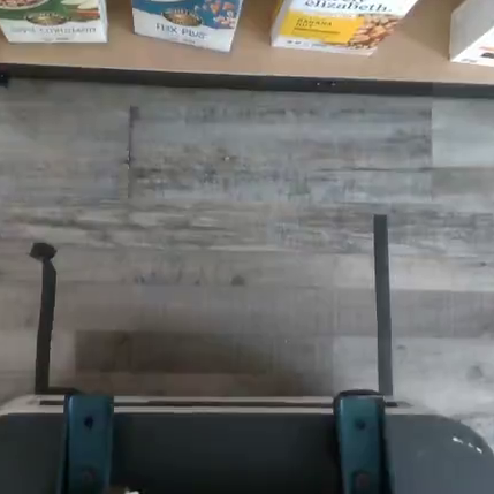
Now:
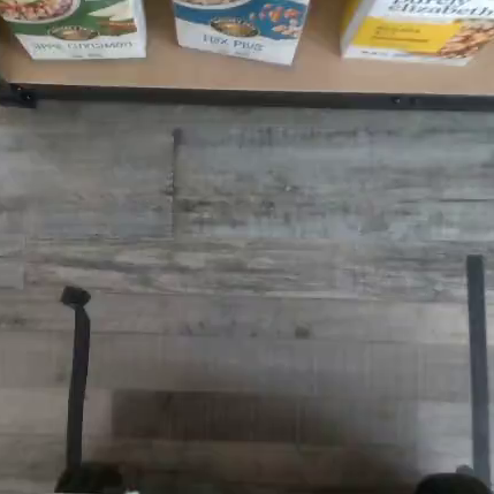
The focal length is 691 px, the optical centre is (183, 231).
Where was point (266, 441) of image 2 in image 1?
[208, 372]
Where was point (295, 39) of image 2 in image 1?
[232, 29]
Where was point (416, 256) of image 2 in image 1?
[333, 215]
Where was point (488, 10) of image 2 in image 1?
[383, 7]
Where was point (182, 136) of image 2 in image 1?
[137, 112]
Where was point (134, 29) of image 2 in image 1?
[98, 16]
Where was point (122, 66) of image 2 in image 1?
[86, 49]
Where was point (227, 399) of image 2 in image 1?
[175, 337]
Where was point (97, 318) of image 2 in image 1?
[62, 269]
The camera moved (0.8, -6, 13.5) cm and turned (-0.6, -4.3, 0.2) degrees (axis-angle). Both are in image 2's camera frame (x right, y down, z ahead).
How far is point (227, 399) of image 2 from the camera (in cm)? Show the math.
In image 1: (175, 337)
Lens distortion: small
Corrected for the turn = (175, 337) rotated by (0.6, 4.3, -0.2) degrees = (227, 330)
Parallax in y = 330 − 399 = -69 px
Pixels from centre = 330 − 231 = 99 px
Depth = (focal length × move down − pixels from centre × move ahead) ÷ parallax = (691 × (-6) − 99 × 13.5) ÷ (-69) = (-4146 − 1336.5) ÷ (-69) = -5482.5 ÷ (-69) = 79.5 cm
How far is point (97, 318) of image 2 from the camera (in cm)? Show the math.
In image 1: (62, 269)
Lens distortion: small
Corrected for the turn = (62, 269) rotated by (0.6, 4.3, -0.2) degrees = (115, 262)
Parallax in y = 262 − 318 = -56 px
Pixels from centre = 262 − 231 = 31 px
Depth = (focal length × move down − pixels from centre × move ahead) ÷ parallax = (691 × (-6) − 31 × 13.5) ÷ (-56) = (-4146 − 418.5) ÷ (-56) = -4564.5 ÷ (-56) = 81.5 cm
